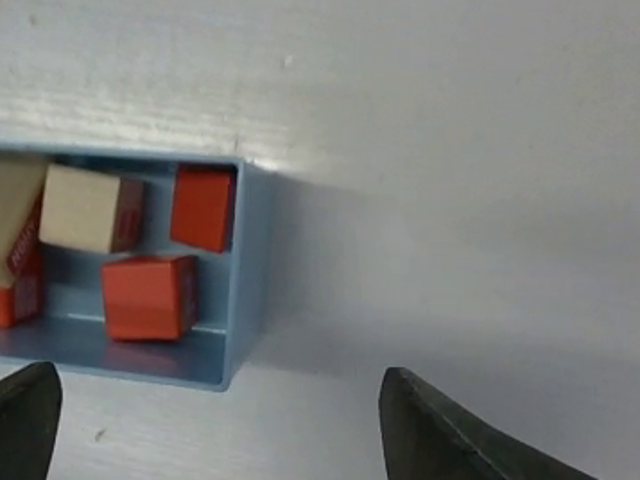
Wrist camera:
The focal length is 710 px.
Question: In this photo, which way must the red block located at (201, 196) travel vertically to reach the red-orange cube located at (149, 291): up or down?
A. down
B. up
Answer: A.

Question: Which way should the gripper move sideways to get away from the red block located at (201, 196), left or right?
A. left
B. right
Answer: B.

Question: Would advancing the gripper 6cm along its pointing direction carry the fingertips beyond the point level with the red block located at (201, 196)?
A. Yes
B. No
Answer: B.

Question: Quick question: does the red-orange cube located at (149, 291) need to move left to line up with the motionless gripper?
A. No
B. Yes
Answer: A.

